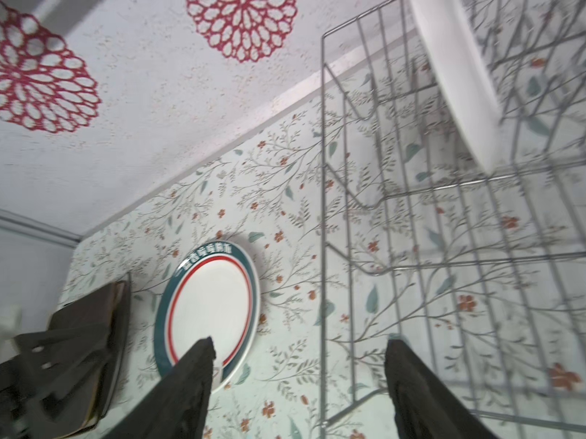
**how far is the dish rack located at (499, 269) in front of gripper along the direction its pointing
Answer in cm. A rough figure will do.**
around 13 centimetres

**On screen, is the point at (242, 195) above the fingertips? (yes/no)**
yes

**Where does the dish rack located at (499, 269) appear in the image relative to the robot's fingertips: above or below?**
above

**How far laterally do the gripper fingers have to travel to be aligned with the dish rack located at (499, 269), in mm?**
194 millimetres right

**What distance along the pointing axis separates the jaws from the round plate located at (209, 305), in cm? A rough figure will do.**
around 22 centimetres

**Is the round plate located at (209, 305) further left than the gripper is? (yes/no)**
yes

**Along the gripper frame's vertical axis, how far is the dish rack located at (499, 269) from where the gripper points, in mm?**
64 millimetres down

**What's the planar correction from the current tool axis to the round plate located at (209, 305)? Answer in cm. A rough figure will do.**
14 centimetres left / 20 centimetres down

